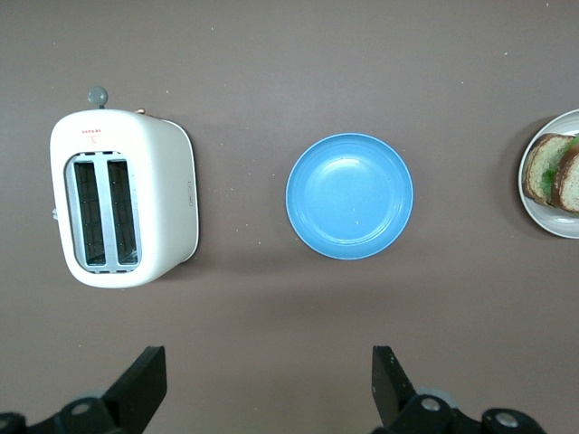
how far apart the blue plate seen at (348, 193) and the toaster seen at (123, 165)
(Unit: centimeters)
about 32.8 cm
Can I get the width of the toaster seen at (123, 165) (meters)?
about 0.187 m
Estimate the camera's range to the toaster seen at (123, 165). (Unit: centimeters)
about 44.0 cm
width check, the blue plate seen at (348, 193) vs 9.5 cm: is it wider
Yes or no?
yes
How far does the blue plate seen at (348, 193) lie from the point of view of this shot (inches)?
about 22.2 in
